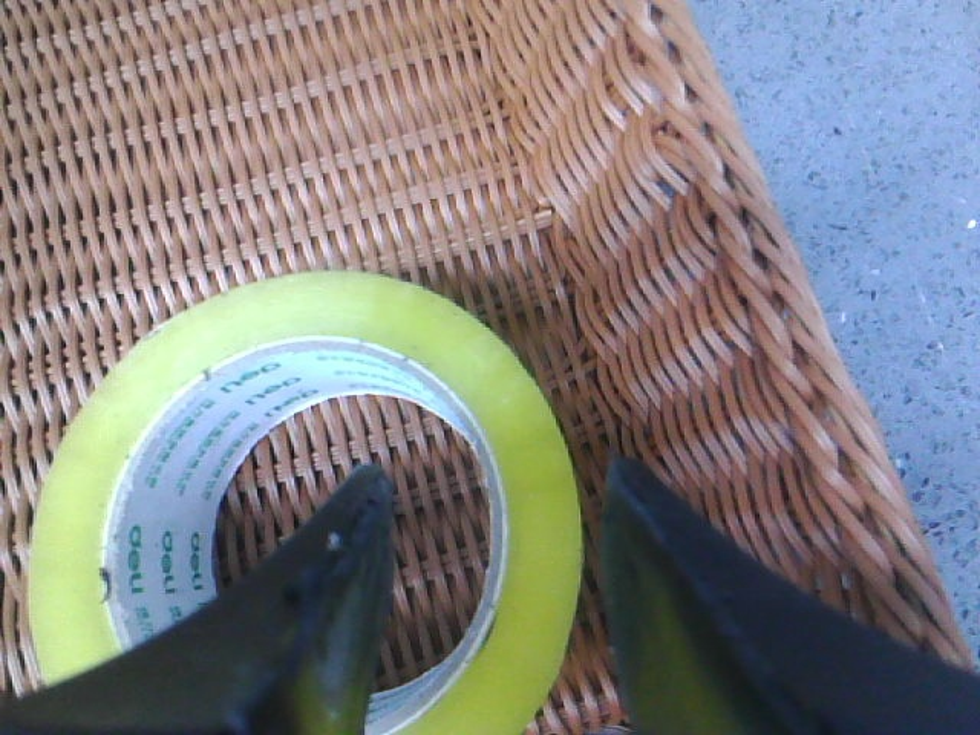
vertical gripper-frame offset to the brown wicker basket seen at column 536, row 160, in millimetres? No need to be exact. Format: JSON Positive means down.
=> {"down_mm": -43}
For the next grasp on the yellow tape roll, shift left or shift right? Format: JSON
=> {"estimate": "left"}
Work out how far left or right the brown wicker basket is from the claw. (Unit: millimetres) No need to be exact. Format: JSON Use signs: + is right.
=> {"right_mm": 16}
Would the gripper still be short of the yellow tape roll after advancing 80 mm in the direction it points? Format: JSON
=> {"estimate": false}
Question for the scene: gripper goes 300 mm ahead in its facing direction — is the brown wicker basket still beyond it? Format: JSON
=> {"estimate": false}
